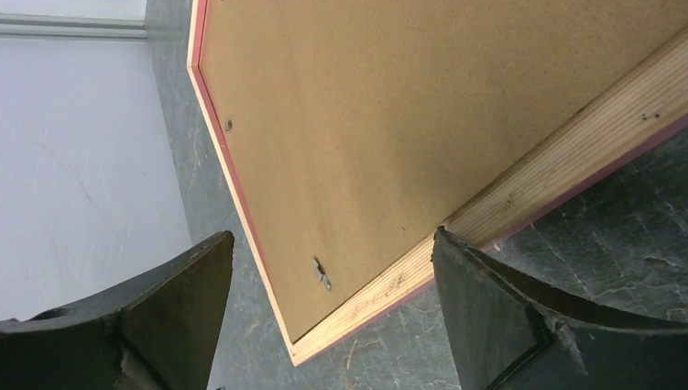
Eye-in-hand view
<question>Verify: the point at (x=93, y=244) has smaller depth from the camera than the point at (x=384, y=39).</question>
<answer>no</answer>
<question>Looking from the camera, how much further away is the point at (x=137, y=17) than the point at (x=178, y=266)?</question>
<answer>Just about 64.7 centimetres.</answer>
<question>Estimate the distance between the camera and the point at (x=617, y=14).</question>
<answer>Around 10.3 centimetres.</answer>
